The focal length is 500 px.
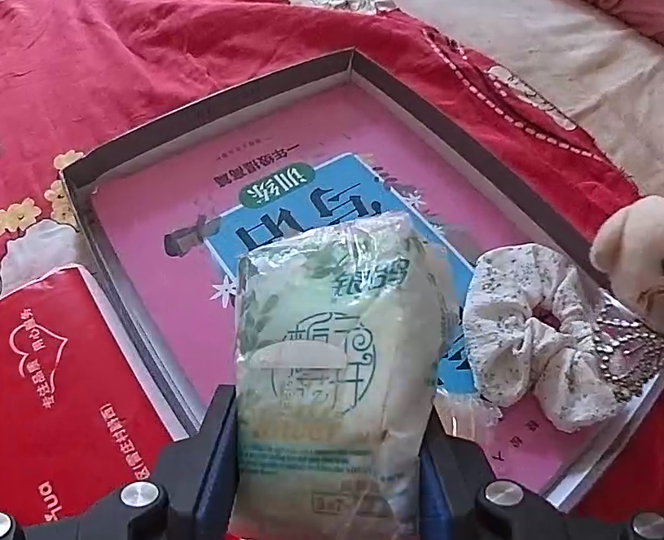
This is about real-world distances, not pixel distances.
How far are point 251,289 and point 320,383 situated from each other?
0.034 meters

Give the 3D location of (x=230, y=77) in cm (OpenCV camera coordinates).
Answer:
(-7.8, -15.0, 36.4)

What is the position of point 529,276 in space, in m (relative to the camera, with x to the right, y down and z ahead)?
(0.108, 0.003, 0.258)

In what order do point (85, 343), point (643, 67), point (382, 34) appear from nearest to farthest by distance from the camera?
point (85, 343) → point (382, 34) → point (643, 67)

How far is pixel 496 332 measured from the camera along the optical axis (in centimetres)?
23.1

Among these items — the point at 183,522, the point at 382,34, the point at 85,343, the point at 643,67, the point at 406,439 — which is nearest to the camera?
the point at 183,522

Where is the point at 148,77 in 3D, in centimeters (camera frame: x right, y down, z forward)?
(-14.4, -15.2, 35.6)

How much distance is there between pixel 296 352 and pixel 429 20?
1.450 feet

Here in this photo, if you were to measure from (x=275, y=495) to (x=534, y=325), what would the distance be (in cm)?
17.5

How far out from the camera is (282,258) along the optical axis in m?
0.124

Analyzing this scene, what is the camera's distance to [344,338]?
104mm

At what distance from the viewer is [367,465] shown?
91 millimetres

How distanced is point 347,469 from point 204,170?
0.814 ft

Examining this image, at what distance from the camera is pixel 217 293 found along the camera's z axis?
0.852 feet

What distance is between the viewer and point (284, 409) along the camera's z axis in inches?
4.01

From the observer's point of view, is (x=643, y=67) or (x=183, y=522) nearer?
(x=183, y=522)

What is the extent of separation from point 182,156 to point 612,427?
0.297m

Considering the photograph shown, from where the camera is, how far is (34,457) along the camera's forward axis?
0.130m

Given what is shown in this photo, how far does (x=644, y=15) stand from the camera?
1.568ft

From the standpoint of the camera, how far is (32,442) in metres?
0.133

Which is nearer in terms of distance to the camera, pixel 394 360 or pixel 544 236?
pixel 394 360

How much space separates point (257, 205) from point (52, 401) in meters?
0.178
